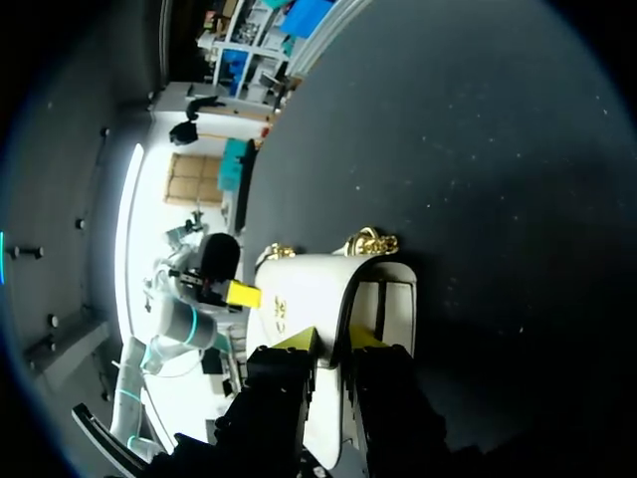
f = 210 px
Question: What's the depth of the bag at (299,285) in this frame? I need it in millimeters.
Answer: 149 millimetres.

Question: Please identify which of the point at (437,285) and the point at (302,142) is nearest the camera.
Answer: The point at (437,285).

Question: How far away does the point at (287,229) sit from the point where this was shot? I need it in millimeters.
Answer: 314 millimetres.

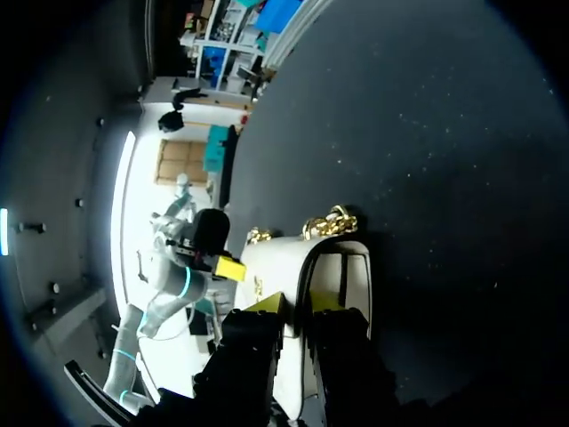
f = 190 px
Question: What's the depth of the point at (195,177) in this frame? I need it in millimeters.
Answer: 2778 millimetres.

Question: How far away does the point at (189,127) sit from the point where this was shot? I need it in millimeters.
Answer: 2656 millimetres.

